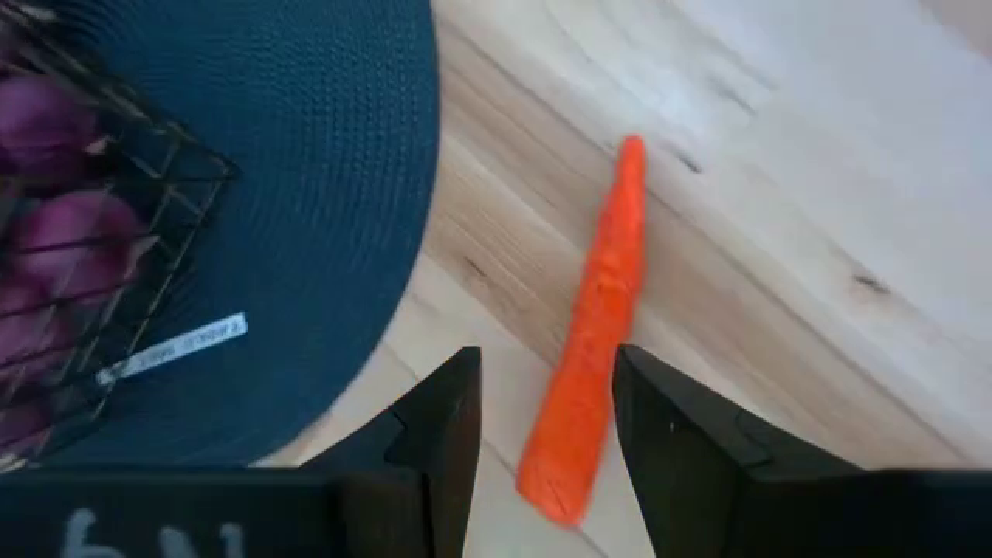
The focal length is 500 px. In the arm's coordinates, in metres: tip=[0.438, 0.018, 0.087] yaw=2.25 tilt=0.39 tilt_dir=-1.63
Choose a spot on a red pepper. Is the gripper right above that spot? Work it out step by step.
Red pepper: pixel (603, 332)
Going straight down, the gripper lands at: (591, 314)
Offset right in the picture ≈ 0.005 m
Offset up in the picture ≈ -0.007 m
Picture right, in the arm's axes = (cos(yaw), sin(yaw)) = (cos(2.25), sin(2.25)) = (-0.628, 0.778)
Picture up, in the arm's axes = (-sin(yaw), cos(yaw)) = (-0.778, -0.628)
Move = offset right · picture right + offset up · picture up = 0.005 · (-0.628, 0.778) + (-0.007) · (-0.778, -0.628) = (0.002, 0.008) m
Goal = tip + move = (0.438, 0.018) + (0.002, 0.008) = (0.440, 0.026) m
Length of the move = √(0.002² + 0.008²) = 0.008 m
Lined up (within 0.02 m)? 0.008 < 0.02, so yes
